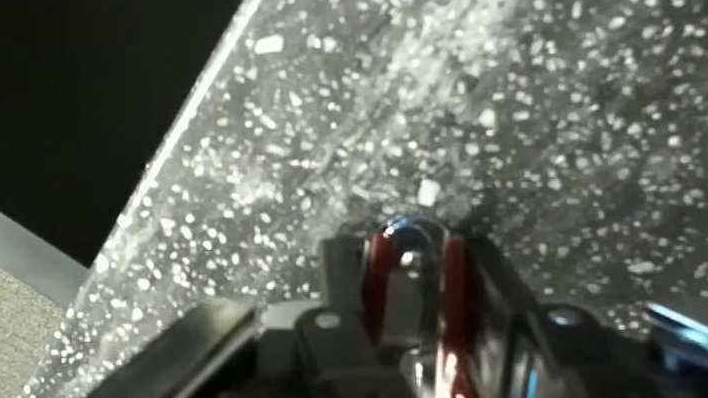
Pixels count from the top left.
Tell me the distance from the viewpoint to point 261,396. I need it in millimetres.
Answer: ~105 millimetres
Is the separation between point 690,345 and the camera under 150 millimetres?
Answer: yes
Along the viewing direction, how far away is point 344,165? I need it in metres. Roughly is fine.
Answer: ~0.17 metres
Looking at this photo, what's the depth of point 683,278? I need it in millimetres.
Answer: ~182 millimetres
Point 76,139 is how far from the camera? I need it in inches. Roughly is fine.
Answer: ~12 inches
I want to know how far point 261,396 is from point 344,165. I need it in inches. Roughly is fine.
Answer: ~3 inches
